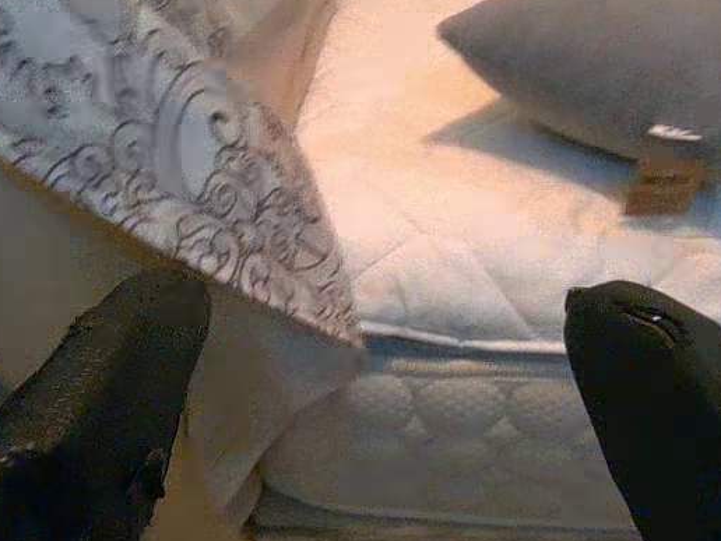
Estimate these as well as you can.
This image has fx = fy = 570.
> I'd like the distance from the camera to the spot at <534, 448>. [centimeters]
47.1 centimeters
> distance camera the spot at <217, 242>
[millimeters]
279 millimeters
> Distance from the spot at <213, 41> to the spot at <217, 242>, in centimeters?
29.1 centimeters
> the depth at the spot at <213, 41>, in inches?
19.4 inches
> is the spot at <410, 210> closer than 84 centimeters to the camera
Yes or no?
Yes
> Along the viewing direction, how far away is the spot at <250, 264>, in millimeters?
293 millimeters
